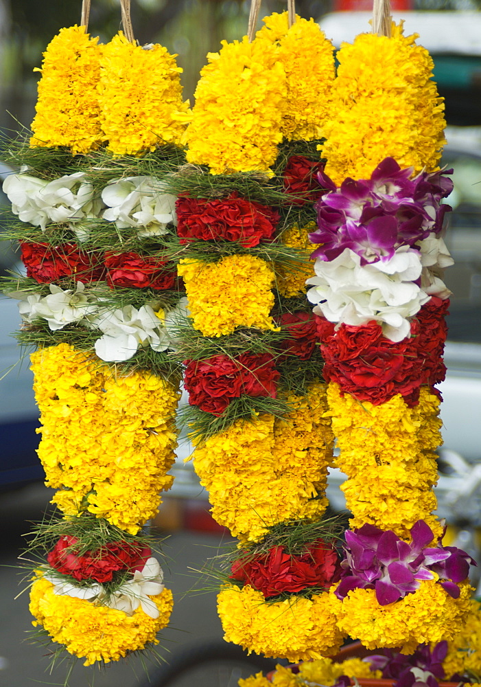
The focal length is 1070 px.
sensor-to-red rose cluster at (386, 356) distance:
953 mm
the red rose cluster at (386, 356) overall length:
107 mm
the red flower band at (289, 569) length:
103 mm
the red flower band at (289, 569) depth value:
1023 mm
